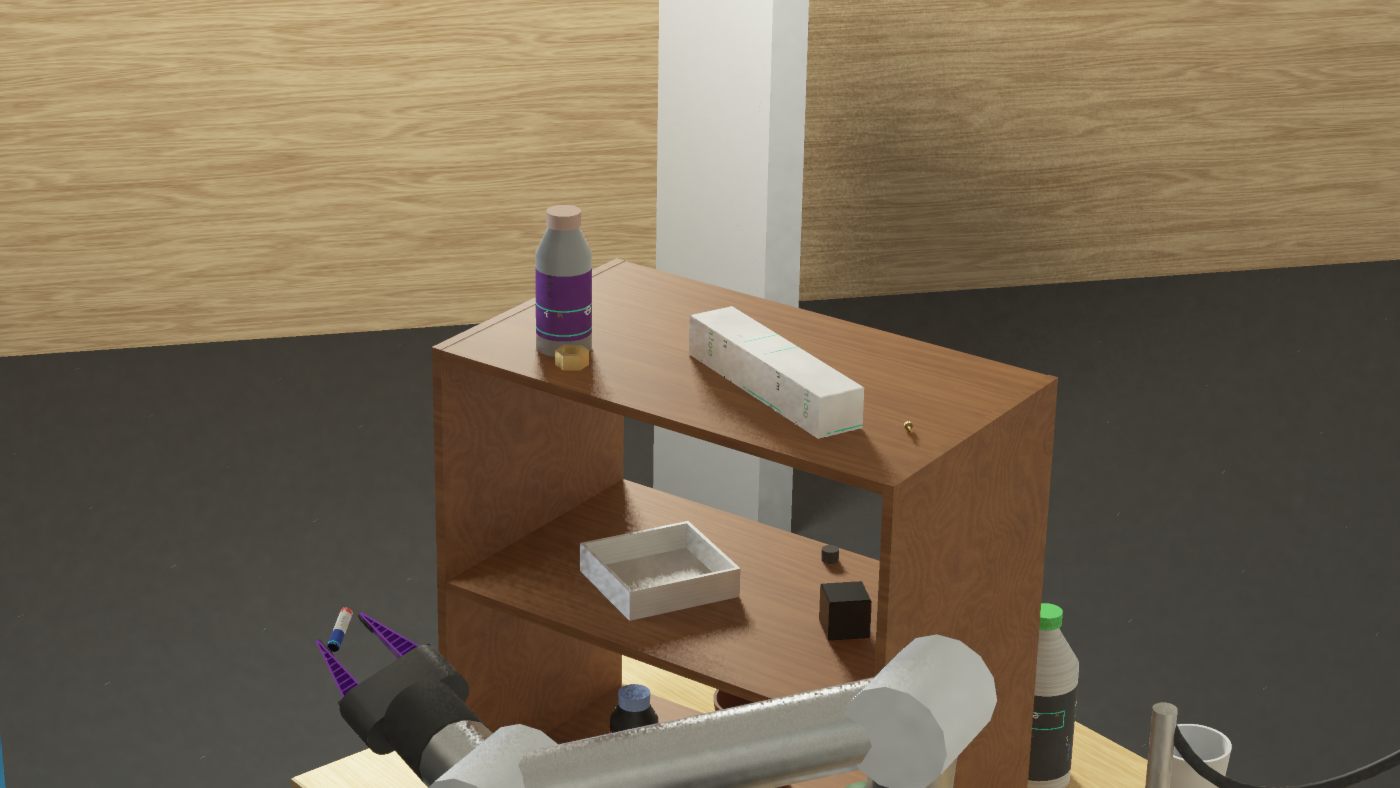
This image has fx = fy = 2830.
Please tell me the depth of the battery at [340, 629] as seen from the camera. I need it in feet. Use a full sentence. Along the camera's viewing axis, the battery at [340, 629] is 7.9 ft out.
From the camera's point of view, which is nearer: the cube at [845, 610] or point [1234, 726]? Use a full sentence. Weighing the cube at [845, 610] against point [1234, 726] for camera distance, the nearer is the cube at [845, 610].
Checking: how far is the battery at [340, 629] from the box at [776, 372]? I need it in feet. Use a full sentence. The Euclidean distance from the battery at [340, 629] to the box at [776, 372] measures 1.4 ft.
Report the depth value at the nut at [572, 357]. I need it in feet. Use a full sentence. The estimated depth of the nut at [572, 357] from the camera is 8.0 ft.
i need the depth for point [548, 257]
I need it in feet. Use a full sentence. Point [548, 257] is at a depth of 8.0 ft.
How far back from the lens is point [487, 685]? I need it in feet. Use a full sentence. The distance between the camera and point [487, 685] comes out to 8.8 ft.
